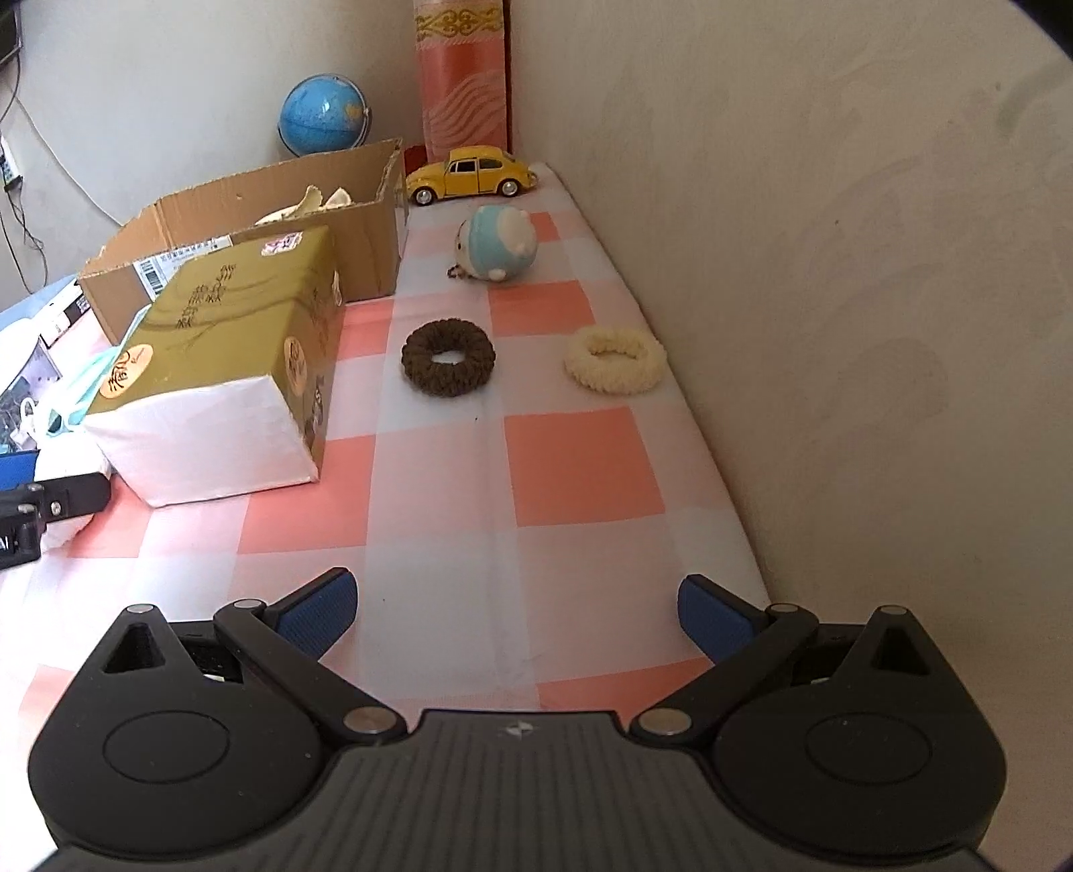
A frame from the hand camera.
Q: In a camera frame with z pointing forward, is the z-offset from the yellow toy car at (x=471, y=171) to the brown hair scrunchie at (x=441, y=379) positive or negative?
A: negative
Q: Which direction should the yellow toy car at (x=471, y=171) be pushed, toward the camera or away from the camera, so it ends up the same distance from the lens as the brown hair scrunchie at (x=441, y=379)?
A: toward the camera
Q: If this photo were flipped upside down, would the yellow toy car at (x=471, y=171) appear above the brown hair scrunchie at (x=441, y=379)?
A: no
